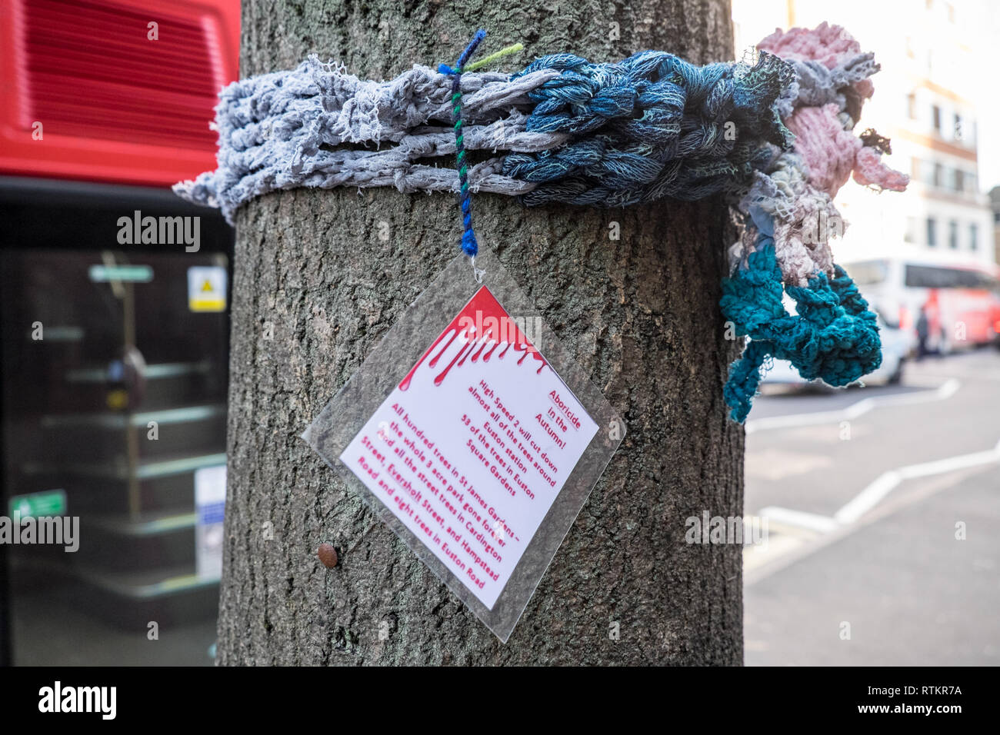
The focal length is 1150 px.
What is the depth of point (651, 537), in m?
0.717
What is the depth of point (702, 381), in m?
0.737
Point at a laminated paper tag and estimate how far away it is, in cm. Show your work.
Pixel: (472, 437)
Opposite edges: (445, 269), (508, 635)
Size in the image = sqrt((508 - 445)^2 + (635 - 269)^2) = 371 px
True size: about 22.0 cm
Distance from the camera = focal length * true size / size in the image = 1150 * 22.0 / 371 = 68.2 cm
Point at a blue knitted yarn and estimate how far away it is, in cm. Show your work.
Pixel: (650, 129)
Opposite edges: (504, 159), (776, 111)
Size in the image = sqrt((776 - 504)^2 + (159 - 111)^2) = 276 px
True size: about 16.0 cm
Distance from the camera = focal length * true size / size in the image = 1150 * 16.0 / 276 = 66.7 cm
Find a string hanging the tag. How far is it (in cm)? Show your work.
Pixel: (460, 140)
Opposite edges: (476, 280), (480, 28)
Size in the image = sqrt((480 - 476)^2 + (280 - 28)^2) = 252 px
True size: about 14.4 cm
Distance from the camera = focal length * true size / size in the image = 1150 * 14.4 / 252 = 65.7 cm
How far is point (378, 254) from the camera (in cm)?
67.9
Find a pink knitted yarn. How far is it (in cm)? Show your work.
Pixel: (825, 121)
Opposite edges: (801, 29), (859, 183)
Size in the image = sqrt((859 - 801)^2 + (183 - 29)^2) = 165 px
True size: about 10.8 cm
Distance from the camera = focal length * true size / size in the image = 1150 * 10.8 / 165 = 75.3 cm
